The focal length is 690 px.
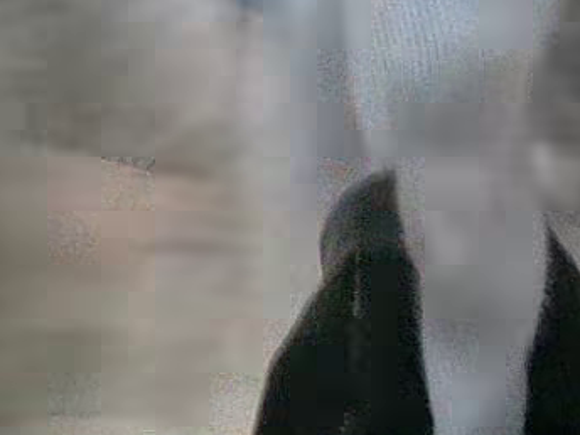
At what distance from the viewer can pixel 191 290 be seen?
3.094 ft

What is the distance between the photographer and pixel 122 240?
101.7cm

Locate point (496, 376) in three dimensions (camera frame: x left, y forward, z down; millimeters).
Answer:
(-18, 60, 14)

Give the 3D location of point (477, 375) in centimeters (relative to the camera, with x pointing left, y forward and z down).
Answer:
(-1.7, 6.0, 1.4)

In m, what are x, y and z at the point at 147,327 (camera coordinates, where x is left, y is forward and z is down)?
(0.183, 0.928, 0.142)

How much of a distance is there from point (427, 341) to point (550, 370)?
0.011 meters

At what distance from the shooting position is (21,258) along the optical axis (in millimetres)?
1031

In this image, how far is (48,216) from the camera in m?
1.071

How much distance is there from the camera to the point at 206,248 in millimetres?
976

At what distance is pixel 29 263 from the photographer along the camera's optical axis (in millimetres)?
1024

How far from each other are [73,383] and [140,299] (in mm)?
130

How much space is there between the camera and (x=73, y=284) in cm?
98.9

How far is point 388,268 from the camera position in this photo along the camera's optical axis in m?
0.066

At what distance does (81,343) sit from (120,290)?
0.082 meters

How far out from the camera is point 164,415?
87.2 centimetres
